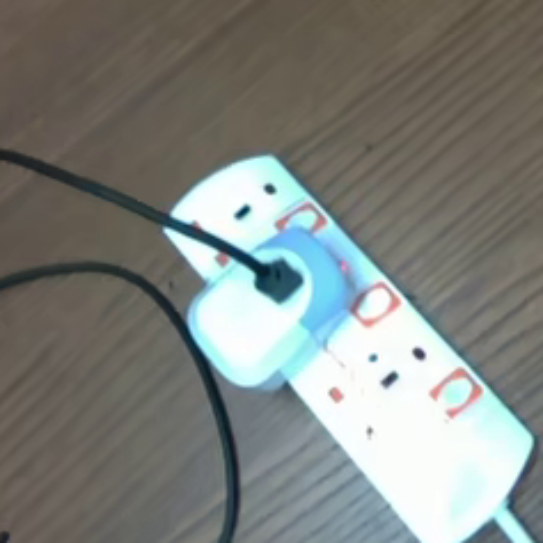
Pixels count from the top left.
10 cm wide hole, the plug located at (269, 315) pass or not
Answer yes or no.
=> Yes
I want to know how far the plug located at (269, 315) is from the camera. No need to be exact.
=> 31 cm
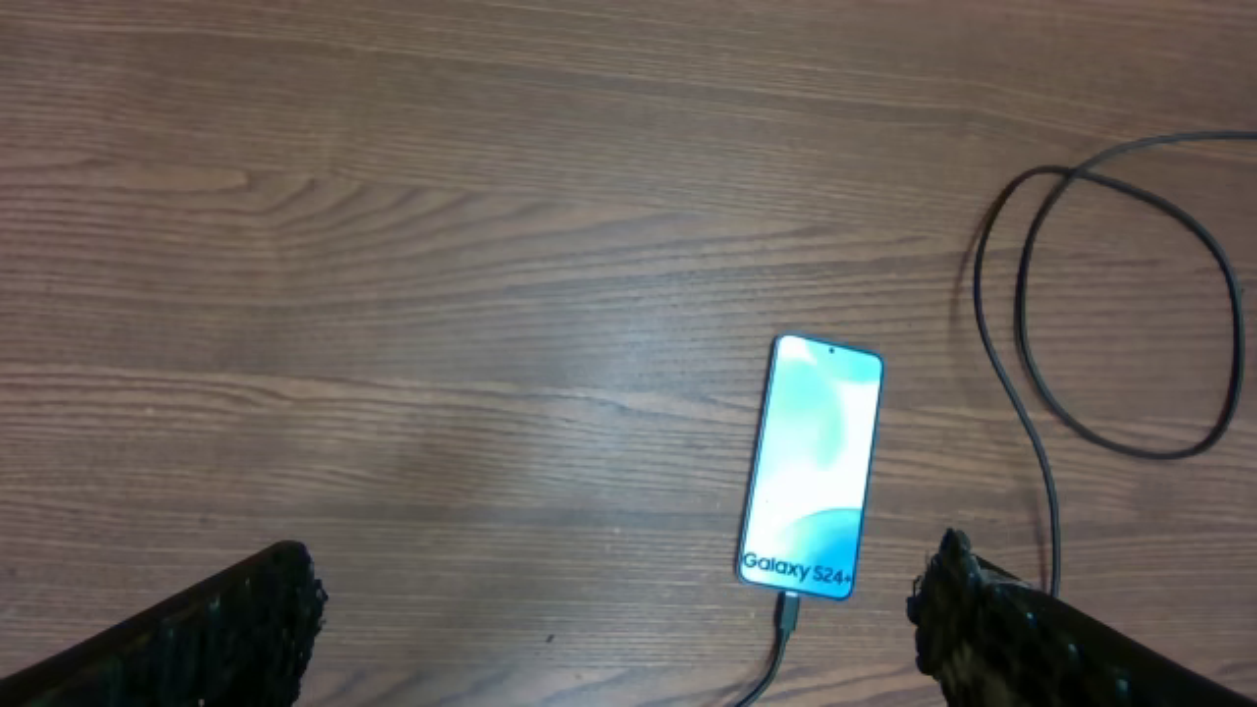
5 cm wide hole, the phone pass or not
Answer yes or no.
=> No
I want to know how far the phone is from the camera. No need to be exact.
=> 41 cm
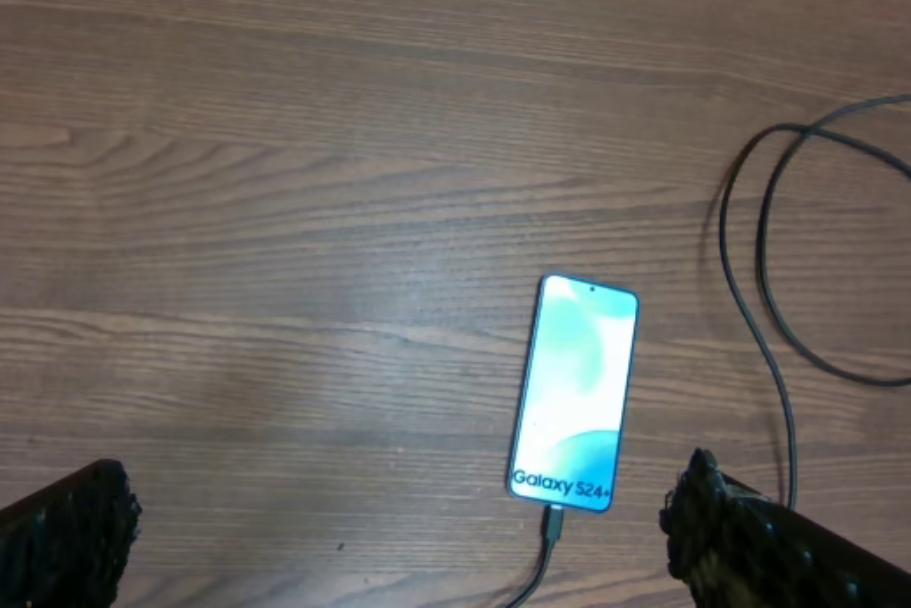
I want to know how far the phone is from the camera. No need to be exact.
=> 41 cm
